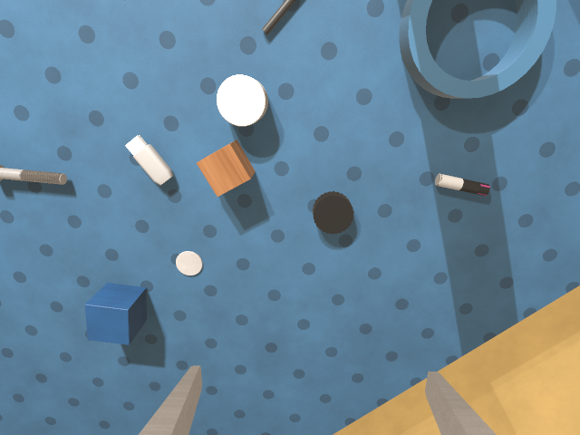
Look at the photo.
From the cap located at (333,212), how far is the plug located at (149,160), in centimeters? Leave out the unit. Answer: 16.2
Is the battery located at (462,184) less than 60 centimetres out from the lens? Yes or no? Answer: yes
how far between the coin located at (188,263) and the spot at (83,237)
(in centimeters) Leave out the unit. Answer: 10.2
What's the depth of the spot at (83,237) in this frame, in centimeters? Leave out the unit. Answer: 32.7
